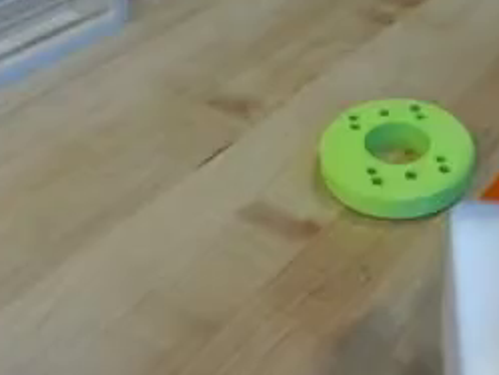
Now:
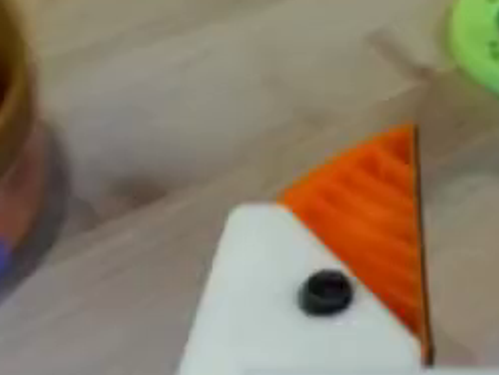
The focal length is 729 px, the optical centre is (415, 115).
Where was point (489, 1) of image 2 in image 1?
[354, 129]
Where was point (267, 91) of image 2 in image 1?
[144, 312]
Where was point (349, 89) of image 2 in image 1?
[235, 275]
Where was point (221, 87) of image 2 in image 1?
[91, 327]
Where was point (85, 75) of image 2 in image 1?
out of view
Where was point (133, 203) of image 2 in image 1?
out of view
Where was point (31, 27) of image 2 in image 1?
out of view
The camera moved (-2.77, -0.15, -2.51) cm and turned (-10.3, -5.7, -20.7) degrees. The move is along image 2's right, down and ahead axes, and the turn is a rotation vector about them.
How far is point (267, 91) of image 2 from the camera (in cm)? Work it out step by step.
Same point in image 1: (144, 312)
Lens distortion: small
Without the rotation = (144, 312) rotated by (10.3, 5.7, 20.7) degrees = (201, 86)
Shift in x = 201 - 267 = -66 px
Pixels from centre = 201 - 415 = -214 px
Depth = (focal length * move right - pixels from centre * move ahead) / shift = (729 * (-2.77) - (-214) * (-2.51)) / (-66) = (-2019.33 - 537.14) / (-66) = -2556.47 / (-66) = 38.7 cm
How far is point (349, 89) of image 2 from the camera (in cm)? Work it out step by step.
Same point in image 1: (235, 275)
Lens distortion: small
Without the rotation = (235, 275) rotated by (10.3, 5.7, 20.7) degrees = (291, 84)
Shift in x = 291 - 349 = -58 px
Pixels from centre = 291 - 415 = -124 px
Depth = (focal length * move right - pixels from centre * move ahead) / shift = (729 * (-2.77) - (-124) * (-2.51)) / (-58) = (-2019.33 - 311.24) / (-58) = -2330.57 / (-58) = 40.2 cm
